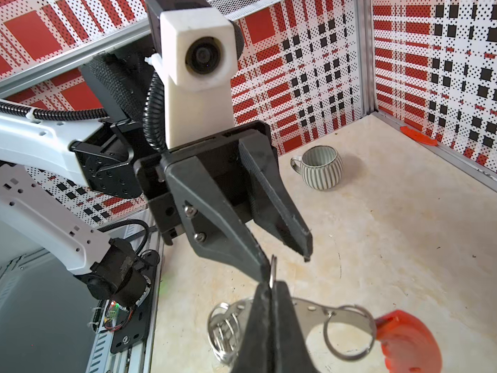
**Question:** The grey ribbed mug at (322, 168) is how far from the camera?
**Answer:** Roughly 53.7 cm

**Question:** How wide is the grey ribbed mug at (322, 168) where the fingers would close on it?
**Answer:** Roughly 9.7 cm

